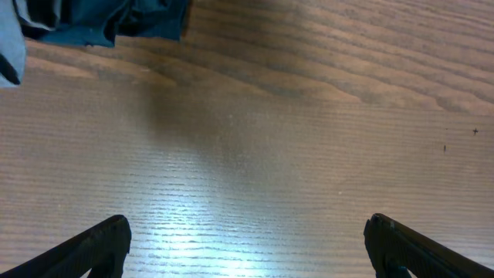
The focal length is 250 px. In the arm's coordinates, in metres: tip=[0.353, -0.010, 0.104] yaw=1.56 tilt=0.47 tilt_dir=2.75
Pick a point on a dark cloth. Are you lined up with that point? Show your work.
Dark cloth: at (74, 22)
Spot straight below the gripper: (222, 176)
Offset right in the picture ~ -0.080 m
Offset up in the picture ~ 0.092 m
Picture right, in the arm's axes = (cos(yaw), sin(yaw)) = (cos(1.56), sin(1.56)) = (0.011, 1.000)
Picture up, in the arm's axes = (-sin(yaw), cos(yaw)) = (-1.000, 0.011)
Move = offset right * picture right + offset up * picture up = -0.080 * (0.011, 1.000) + 0.092 * (-1.000, 0.011) = (-0.093, -0.079) m
Goal = tip + move = (0.353, -0.010) + (-0.093, -0.079) = (0.260, -0.089) m
Distance to move = sqrt((-0.093)**2 + (-0.079)**2) = 0.122 m
Lined up (within 0.02 m)? 0.122 >= 0.02, so no
